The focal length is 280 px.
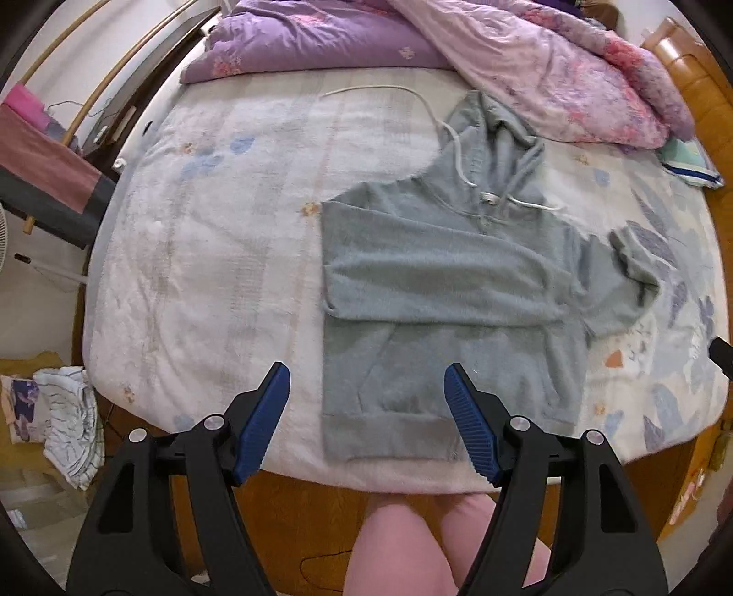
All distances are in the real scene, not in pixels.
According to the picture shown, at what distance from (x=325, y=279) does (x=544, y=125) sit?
0.55 metres

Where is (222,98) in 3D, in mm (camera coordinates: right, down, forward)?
(-357, -488, 500)

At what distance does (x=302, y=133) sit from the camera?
0.46m

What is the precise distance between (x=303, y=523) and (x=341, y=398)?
77.6cm

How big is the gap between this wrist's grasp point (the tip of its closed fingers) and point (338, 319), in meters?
0.26

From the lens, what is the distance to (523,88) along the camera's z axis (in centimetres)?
41.7

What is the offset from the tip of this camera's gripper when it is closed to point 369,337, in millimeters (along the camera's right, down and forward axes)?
(4, 22, 246)

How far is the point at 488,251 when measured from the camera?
0.39 metres

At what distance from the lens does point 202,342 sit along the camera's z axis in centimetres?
39.4

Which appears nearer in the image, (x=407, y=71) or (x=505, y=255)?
(x=505, y=255)

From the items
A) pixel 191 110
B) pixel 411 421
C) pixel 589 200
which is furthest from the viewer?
pixel 191 110

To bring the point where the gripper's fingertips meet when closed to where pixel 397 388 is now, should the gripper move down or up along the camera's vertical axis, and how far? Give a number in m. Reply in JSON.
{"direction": "down", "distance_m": 0.089}

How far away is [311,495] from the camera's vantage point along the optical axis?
74.9cm

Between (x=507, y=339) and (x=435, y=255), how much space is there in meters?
0.16

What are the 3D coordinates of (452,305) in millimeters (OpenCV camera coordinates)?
(121, 14, 380)

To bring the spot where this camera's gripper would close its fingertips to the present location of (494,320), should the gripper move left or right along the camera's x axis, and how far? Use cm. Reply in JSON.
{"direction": "right", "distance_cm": 18.3}

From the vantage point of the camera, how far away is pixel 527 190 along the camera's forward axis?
39.9 cm

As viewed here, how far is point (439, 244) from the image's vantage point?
0.40 m

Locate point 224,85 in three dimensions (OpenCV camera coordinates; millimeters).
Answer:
(-374, -552, 512)

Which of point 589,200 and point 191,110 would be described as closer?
point 589,200

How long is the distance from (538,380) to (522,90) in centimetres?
58.6

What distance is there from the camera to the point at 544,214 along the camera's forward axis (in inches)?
15.84

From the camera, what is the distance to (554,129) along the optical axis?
0.42 metres

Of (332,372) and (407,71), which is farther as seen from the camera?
(407,71)

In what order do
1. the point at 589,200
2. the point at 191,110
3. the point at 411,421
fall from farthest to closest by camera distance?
the point at 191,110
the point at 589,200
the point at 411,421

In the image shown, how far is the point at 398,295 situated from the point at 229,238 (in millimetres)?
293

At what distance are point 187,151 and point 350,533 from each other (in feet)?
3.98
